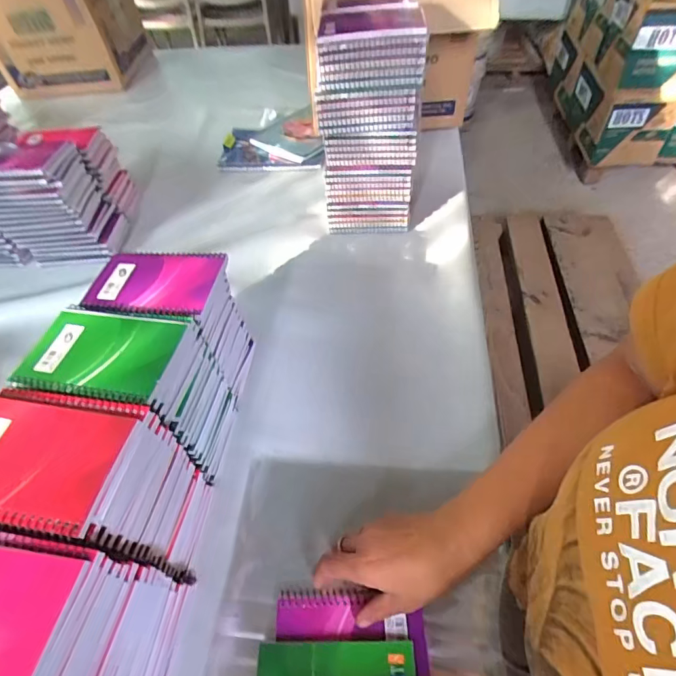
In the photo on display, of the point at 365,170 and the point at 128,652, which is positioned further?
the point at 365,170

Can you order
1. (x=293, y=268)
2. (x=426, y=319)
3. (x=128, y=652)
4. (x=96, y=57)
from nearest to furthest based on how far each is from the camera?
(x=128, y=652) < (x=426, y=319) < (x=293, y=268) < (x=96, y=57)

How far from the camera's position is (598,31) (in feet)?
5.522

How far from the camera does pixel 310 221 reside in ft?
2.429

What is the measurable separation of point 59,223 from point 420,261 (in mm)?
564

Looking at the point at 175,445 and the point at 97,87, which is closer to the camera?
the point at 175,445

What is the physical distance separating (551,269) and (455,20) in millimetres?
1039

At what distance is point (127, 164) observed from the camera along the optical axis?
3.095ft

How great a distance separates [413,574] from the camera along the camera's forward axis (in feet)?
1.087

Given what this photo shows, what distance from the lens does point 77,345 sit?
37.1 centimetres

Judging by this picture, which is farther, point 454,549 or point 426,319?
point 426,319

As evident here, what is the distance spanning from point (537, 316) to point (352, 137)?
1034 millimetres

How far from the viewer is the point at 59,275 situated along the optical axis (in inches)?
27.64

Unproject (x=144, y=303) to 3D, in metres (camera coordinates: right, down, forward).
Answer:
(-0.188, -0.033, 0.412)

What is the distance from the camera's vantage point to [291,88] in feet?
3.932

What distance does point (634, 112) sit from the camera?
1.655 m

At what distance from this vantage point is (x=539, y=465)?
12.78 inches

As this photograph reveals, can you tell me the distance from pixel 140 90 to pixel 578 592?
55.19 inches

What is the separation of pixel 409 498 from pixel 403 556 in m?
0.108

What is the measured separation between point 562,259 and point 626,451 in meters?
1.495

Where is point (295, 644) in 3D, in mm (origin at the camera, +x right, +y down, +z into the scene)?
(-36, 264, 366)

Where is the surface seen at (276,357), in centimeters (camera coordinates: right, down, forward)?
(-8.0, 2.6, 55.0)

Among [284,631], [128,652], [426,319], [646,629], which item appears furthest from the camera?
[426,319]
